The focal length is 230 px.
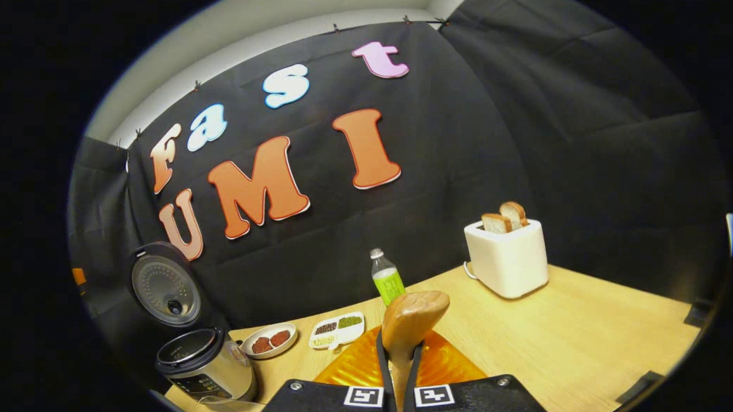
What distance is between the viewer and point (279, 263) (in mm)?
722

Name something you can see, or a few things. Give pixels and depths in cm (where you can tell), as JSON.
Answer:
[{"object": "green-labelled bottle", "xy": [386, 277], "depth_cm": 45.9}, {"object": "small round dish", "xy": [269, 340], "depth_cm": 50.8}, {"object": "divided tray", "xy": [336, 328], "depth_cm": 50.0}, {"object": "pale wooden table", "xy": [576, 333]}, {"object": "white toaster", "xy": [506, 257], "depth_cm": 34.6}, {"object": "cooker", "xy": [204, 367]}]

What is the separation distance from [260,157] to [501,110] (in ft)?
3.047

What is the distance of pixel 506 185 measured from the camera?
2.349 feet

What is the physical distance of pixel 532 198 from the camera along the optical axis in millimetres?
713

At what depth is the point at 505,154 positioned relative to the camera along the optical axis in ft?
2.352

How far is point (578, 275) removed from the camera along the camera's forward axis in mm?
298

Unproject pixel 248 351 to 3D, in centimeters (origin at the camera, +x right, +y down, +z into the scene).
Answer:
(-36.3, 45.2, 44.9)

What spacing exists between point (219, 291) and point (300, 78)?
1014mm

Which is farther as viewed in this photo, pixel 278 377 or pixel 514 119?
pixel 514 119

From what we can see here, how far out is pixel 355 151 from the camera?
0.722 metres

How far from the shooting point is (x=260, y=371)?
0.354m

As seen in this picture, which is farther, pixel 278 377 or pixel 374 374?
pixel 278 377

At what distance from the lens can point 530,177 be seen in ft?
2.233

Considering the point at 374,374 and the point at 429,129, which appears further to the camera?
the point at 429,129

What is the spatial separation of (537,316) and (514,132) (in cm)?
74.6

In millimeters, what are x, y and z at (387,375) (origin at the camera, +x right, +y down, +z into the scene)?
(6, 83, 71)

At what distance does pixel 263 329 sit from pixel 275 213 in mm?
448
